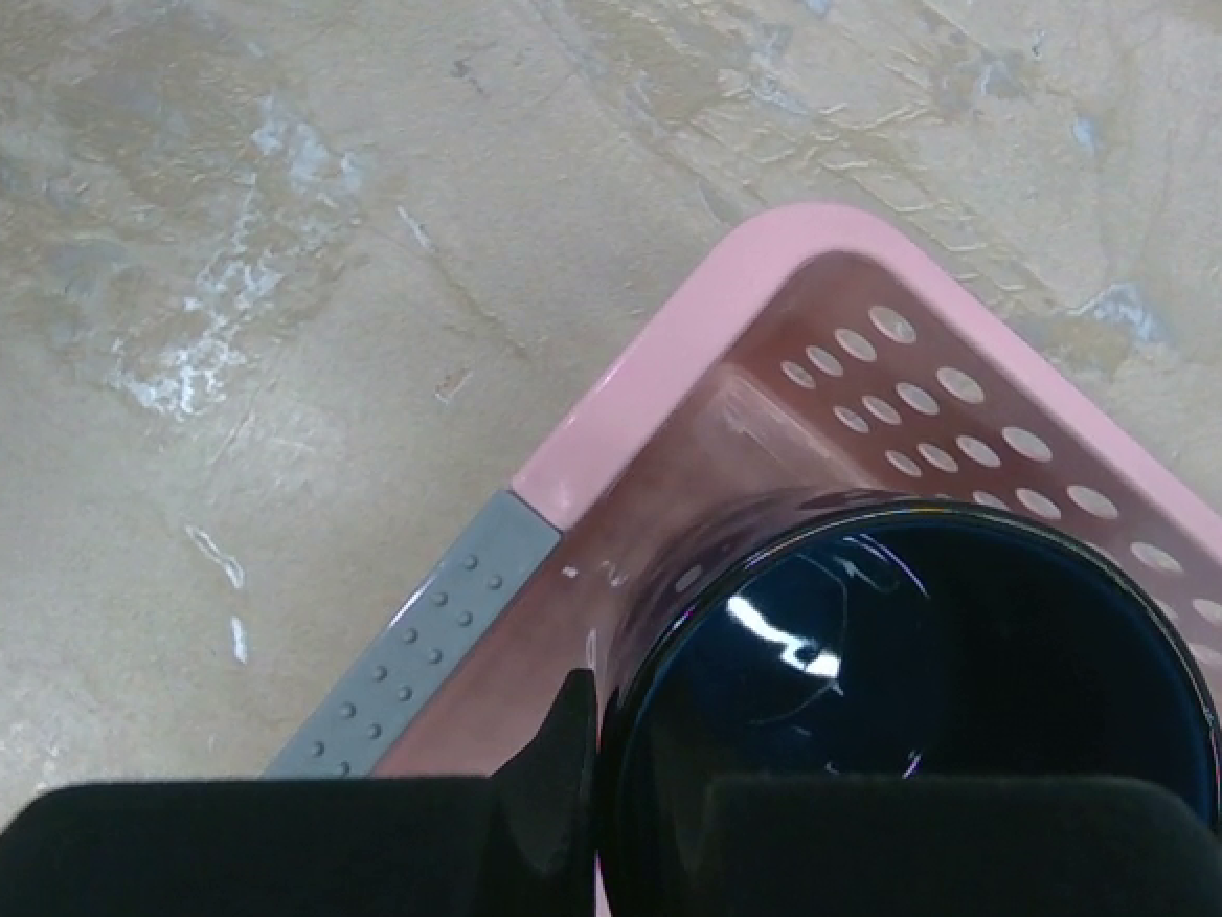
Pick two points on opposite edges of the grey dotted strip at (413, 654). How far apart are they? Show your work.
Actual span ≈ 1.0 cm
Edges: (385, 630), (444, 680)
Span in pixels = √((444 - 385)² + (680 - 630)²) = 77 px
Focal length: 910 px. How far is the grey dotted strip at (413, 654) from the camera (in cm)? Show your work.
Distance = focal length · actual span / span in pixels = 910 · 1.0 / 77 = 11.8 cm
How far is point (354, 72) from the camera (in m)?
0.21
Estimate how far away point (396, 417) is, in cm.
20.5
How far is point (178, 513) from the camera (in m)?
0.20
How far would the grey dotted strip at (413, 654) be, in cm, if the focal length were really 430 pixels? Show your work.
Distance = focal length · actual span / span in pixels = 430 · 1.0 / 77 = 5.6 cm
